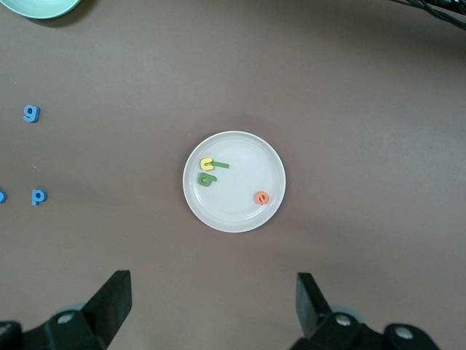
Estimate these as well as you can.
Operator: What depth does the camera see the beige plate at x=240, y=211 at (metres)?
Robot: 0.569 m
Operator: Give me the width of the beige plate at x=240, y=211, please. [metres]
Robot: 0.199 m
